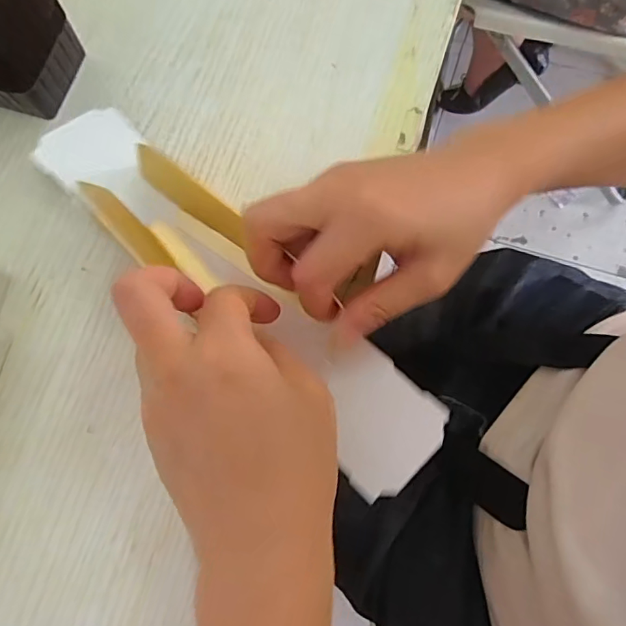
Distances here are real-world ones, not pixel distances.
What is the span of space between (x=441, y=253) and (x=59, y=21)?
0.235 metres

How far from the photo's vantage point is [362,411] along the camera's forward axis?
0.235 meters

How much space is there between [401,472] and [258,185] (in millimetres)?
163

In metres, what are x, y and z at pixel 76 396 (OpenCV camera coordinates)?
(-0.116, 0.041, 0.243)

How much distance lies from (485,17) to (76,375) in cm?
67.5

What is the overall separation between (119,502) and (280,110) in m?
0.219

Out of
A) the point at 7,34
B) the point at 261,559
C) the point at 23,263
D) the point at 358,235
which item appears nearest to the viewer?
the point at 261,559

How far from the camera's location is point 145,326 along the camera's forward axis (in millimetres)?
176

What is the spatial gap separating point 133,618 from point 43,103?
10.38 inches

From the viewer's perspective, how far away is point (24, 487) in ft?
0.773

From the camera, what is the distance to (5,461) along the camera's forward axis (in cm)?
23.8

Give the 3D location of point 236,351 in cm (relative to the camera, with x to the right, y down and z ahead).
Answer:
(-2.7, 1.3, 17.5)

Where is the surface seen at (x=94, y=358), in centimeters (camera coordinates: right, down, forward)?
(-11.0, 2.3, 24.8)

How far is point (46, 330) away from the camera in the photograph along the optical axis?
0.830ft

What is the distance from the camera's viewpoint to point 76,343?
0.251 meters

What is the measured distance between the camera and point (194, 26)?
29.5 cm

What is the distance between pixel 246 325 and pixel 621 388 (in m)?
0.248

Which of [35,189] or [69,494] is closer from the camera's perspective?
[69,494]

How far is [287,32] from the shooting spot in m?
0.292

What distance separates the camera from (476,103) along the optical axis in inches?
40.79

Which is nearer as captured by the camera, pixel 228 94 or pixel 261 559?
pixel 261 559

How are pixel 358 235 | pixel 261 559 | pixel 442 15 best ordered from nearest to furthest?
pixel 261 559
pixel 358 235
pixel 442 15

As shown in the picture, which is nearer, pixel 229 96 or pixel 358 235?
pixel 358 235
